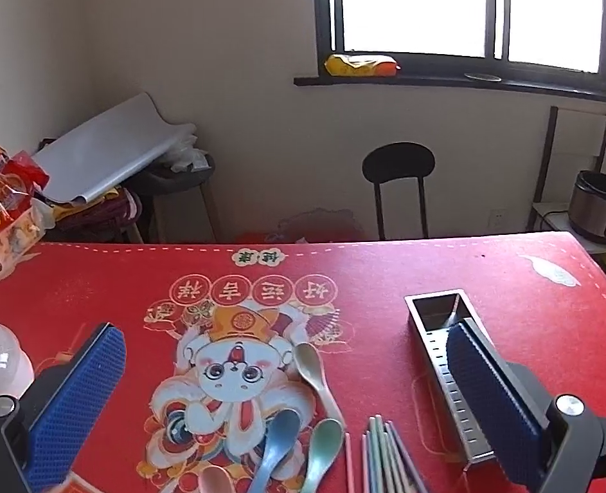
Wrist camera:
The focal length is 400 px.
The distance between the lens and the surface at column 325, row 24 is one hundred twenty-two centimetres.
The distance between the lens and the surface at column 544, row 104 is one hundred twenty-nine centimetres.
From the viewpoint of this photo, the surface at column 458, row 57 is one hundred thirty-two centimetres away.
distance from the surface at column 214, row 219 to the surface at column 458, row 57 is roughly one hundred fourteen centimetres
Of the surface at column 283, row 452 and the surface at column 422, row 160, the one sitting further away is the surface at column 422, row 160.
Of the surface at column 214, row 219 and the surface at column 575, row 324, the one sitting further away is the surface at column 214, row 219.
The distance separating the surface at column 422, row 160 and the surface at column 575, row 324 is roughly seventy-five centimetres.
